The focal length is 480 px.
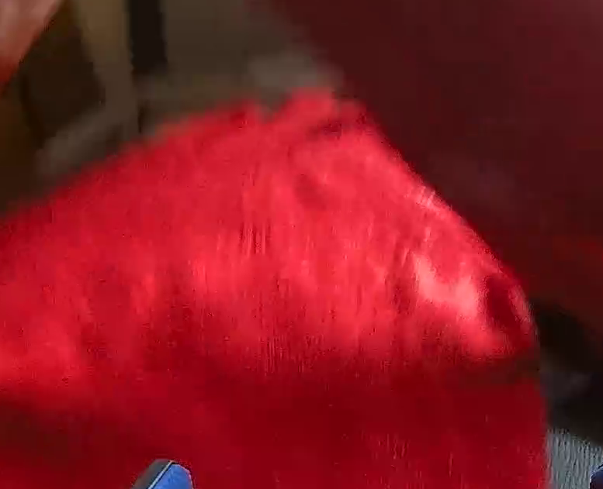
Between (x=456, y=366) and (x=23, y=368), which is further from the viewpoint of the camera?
(x=23, y=368)

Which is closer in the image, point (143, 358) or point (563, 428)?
point (563, 428)

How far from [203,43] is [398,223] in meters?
0.948

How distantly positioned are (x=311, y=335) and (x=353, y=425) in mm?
57

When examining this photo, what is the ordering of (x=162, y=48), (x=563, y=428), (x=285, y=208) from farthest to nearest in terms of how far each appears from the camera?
(x=162, y=48)
(x=285, y=208)
(x=563, y=428)

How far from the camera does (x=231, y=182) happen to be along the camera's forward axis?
38.1 cm

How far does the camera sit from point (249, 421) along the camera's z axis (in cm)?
20.4

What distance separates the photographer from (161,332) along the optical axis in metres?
0.264

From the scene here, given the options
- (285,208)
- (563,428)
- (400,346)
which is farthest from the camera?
(285,208)

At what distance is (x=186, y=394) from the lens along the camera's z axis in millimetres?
225

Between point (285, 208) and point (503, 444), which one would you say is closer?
point (503, 444)

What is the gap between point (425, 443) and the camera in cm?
17.1

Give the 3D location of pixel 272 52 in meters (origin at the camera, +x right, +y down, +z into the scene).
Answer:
(-0.067, -0.373, 0.869)

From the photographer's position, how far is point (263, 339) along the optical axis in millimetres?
239

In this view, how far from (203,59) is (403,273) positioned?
0.981 m

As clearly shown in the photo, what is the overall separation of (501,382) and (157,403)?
167 millimetres

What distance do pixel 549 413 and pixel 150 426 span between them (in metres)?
0.186

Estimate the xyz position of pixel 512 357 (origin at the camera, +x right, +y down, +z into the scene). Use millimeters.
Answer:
(92, 49, 190)

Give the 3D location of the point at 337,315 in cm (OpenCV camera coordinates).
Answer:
(1.8, 3.6, 23.8)

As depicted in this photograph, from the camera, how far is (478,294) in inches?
8.86

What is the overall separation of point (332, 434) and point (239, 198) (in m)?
0.215

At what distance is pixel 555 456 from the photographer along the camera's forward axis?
14.7 cm

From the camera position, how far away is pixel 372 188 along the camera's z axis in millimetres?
327
